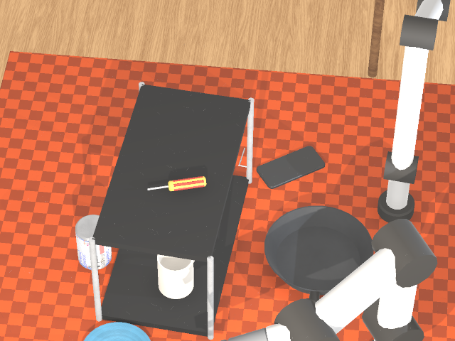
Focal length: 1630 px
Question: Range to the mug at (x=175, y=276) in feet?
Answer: 11.3

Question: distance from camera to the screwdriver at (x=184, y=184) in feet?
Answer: 11.0

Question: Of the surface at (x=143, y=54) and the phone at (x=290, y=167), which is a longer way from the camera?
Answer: surface at (x=143, y=54)

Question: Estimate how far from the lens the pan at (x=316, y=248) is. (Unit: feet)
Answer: 11.9

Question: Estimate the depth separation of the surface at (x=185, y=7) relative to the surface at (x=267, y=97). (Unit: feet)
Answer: 4.2

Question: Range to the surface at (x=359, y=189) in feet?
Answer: 12.3

